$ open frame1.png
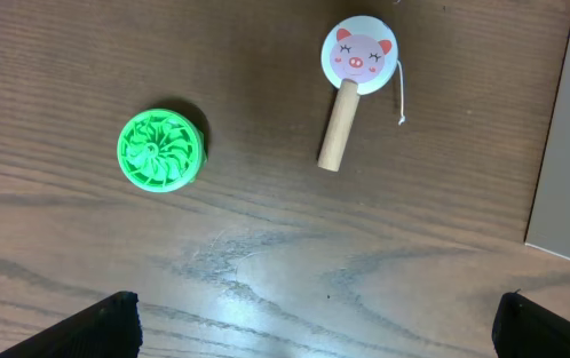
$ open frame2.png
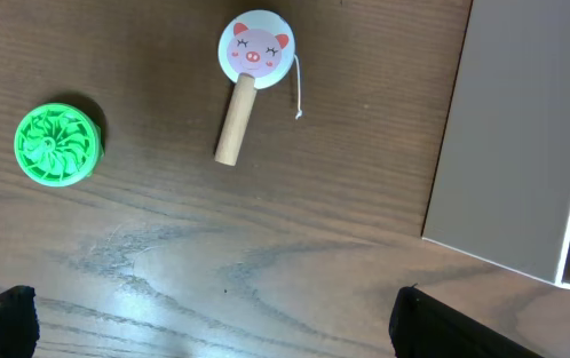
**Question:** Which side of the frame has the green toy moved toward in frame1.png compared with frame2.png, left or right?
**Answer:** right

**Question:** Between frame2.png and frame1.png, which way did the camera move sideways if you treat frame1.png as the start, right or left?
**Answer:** right

